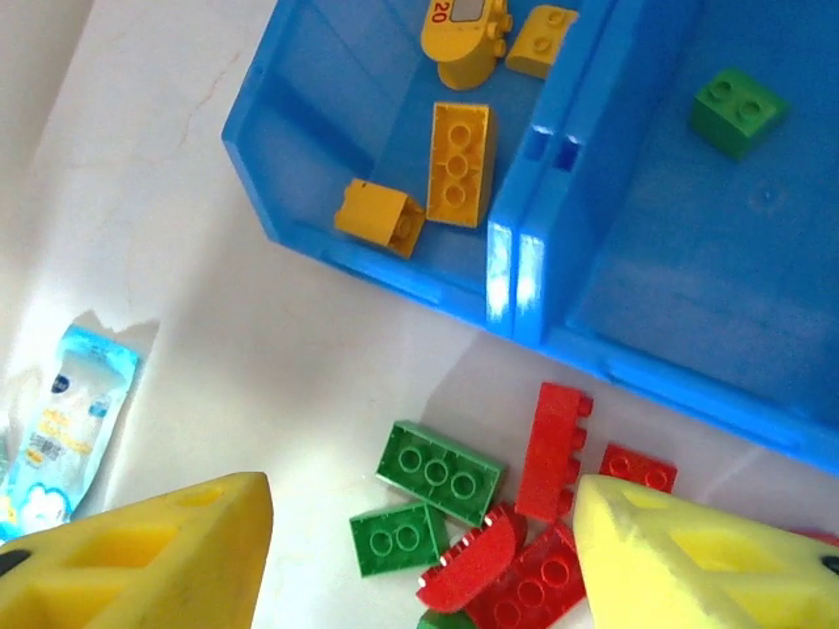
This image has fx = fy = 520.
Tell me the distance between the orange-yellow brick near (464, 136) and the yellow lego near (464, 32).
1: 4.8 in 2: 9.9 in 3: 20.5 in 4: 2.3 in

4: 2.3 in

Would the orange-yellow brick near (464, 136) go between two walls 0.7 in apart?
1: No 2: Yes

1: No

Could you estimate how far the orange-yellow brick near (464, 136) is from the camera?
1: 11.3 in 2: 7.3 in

1: 11.3 in

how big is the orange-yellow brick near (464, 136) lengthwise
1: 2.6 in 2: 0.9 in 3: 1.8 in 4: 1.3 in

1: 2.6 in

